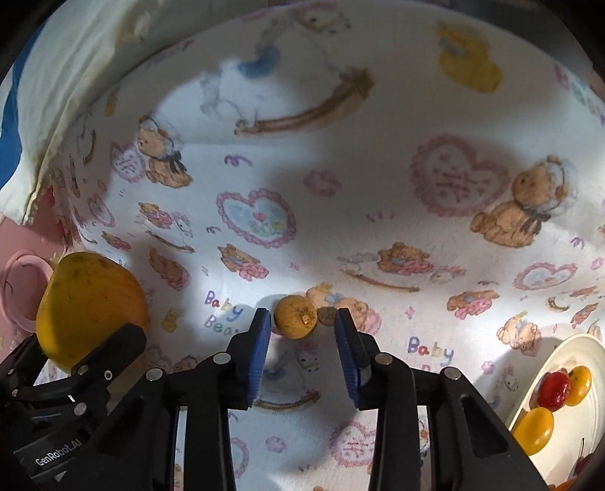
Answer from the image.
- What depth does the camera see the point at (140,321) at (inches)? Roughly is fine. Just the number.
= 4
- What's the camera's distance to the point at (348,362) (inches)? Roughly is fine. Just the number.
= 3
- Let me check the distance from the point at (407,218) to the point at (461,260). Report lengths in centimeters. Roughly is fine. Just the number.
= 3
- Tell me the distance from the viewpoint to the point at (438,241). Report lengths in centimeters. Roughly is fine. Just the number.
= 7
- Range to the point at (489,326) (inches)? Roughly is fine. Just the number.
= 4
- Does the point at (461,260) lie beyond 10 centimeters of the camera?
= No
